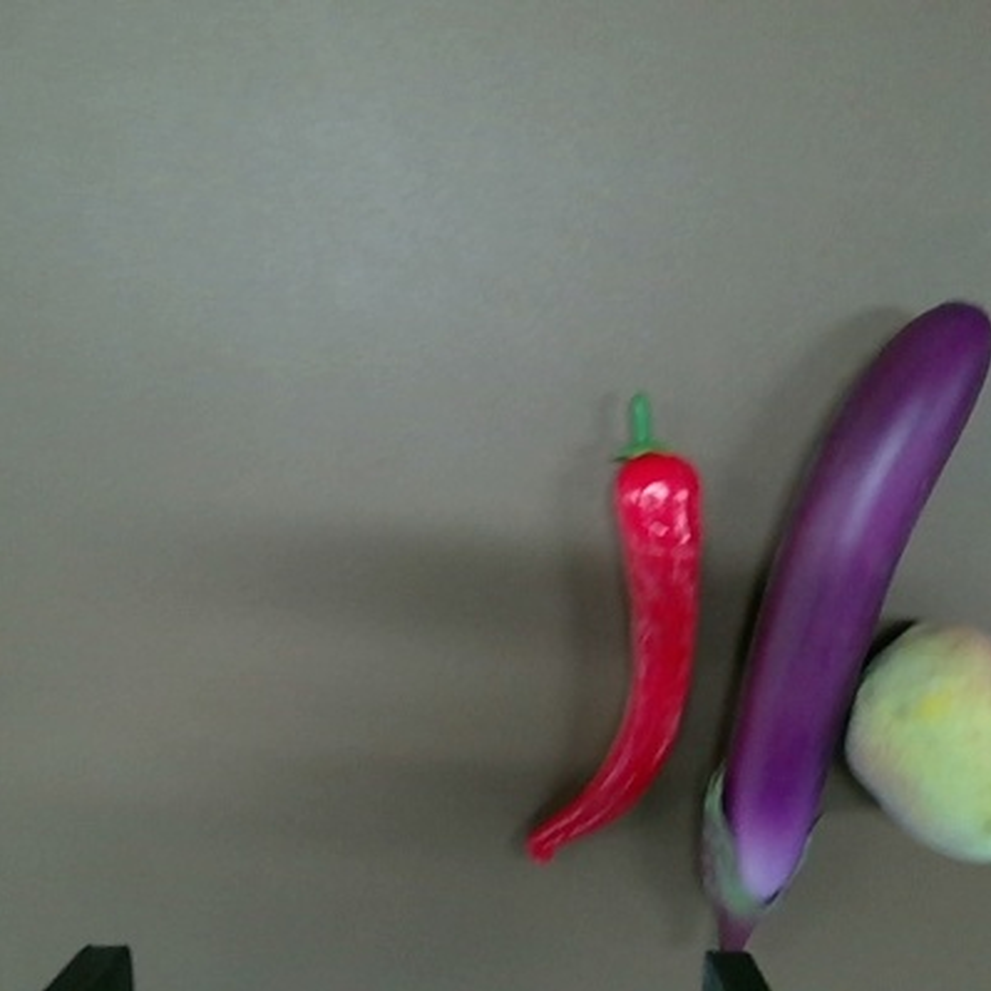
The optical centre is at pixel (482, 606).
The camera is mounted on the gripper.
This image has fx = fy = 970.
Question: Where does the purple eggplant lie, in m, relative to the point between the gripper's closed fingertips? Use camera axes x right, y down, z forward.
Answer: 0.142, -0.116, 0.144

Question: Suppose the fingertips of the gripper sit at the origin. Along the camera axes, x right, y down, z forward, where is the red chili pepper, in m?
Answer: 0.069, -0.103, 0.157

